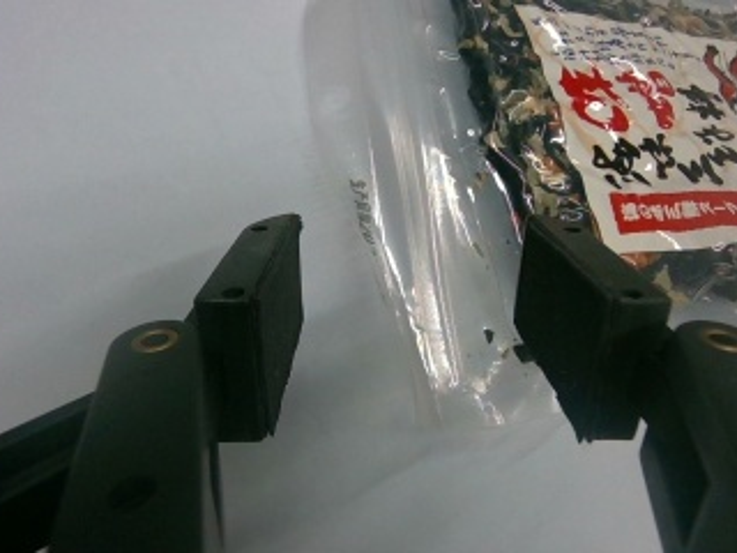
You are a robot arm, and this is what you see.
camera to the seaweed packet at (434, 231) distance pls
In centimetres, please.
13.2 cm

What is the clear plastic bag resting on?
The clear plastic bag is resting on a plain white or pale grey surface.

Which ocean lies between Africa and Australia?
The Indian Ocean lies between Africa and Australia.

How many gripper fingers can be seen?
Two fingers

What is the direct line distance between point (231, 330) and the seaweed packet at (434, 231)? In centimetres, please.
7.2 cm

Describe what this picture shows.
A black two-fingered gripper is held open over the edge of a clear plastic packet of dark, flaky dried food with a Japanese-looking label, lying on a pale surface.

Could you work out the distance between point (491, 137) and point (344, 508)? In centimetres, please.
10.7 cm

What's the camera's distance to point (491, 137)? In centimetres, please.
14.6 cm

